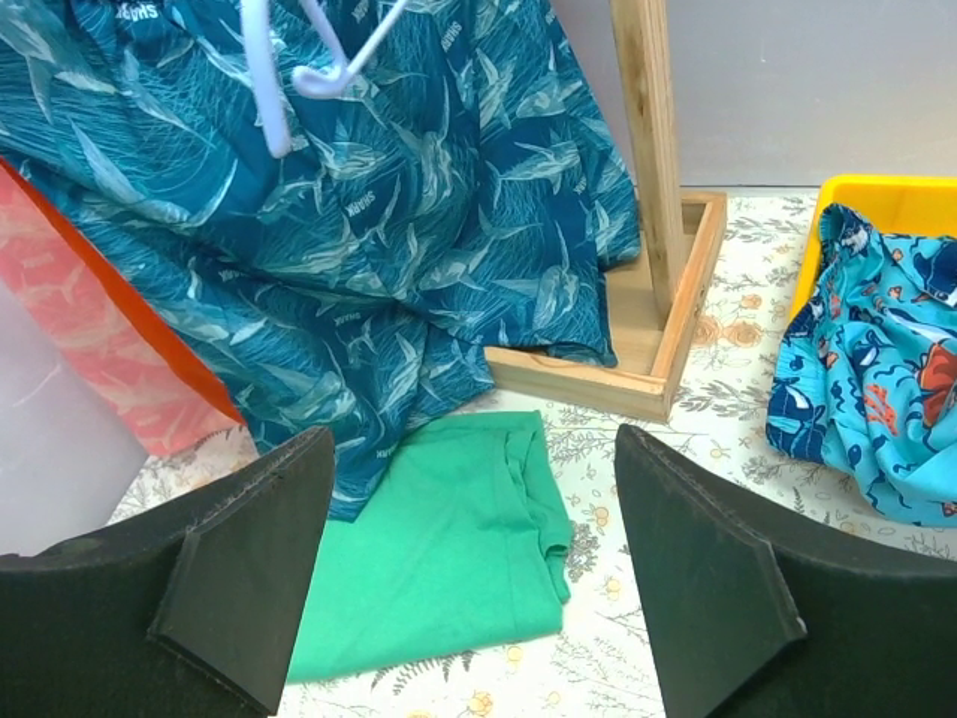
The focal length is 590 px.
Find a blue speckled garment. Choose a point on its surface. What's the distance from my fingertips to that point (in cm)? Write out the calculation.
Where the fingertips would meet: at (473, 441), depth ≈ 14.9 cm
Blue speckled garment: at (446, 213), depth ≈ 53.0 cm
Ahead = object depth - fingertip depth = 53.0 - 14.9 = 38.1 cm
Right of the fingertips ≈ -2.8 cm
Down from the fingertips ≈ -15.7 cm
Straight-line distance = sqrt(ahead^2 + right^2 + down^2) = sqrt(38.1^2 + (-2.8)^2 + (-15.7)^2) = 41.3 cm
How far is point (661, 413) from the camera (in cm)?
50.8
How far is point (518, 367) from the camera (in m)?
0.55
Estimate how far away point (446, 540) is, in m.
0.51
